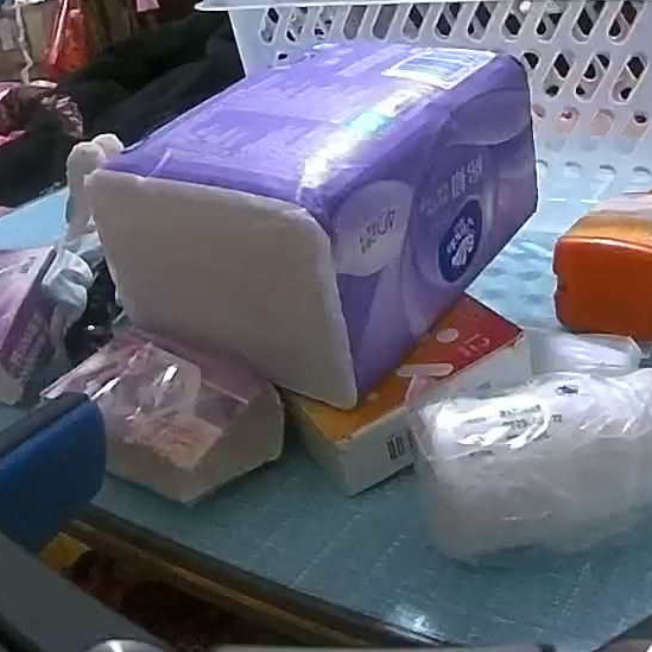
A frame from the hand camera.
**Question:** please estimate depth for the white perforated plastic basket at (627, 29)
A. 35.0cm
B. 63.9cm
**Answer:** A.

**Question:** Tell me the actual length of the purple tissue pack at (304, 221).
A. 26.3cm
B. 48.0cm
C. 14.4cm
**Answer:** C.

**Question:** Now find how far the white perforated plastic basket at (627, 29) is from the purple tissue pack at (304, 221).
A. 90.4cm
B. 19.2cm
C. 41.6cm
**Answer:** B.

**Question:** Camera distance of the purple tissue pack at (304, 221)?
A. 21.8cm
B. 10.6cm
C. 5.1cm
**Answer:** A.

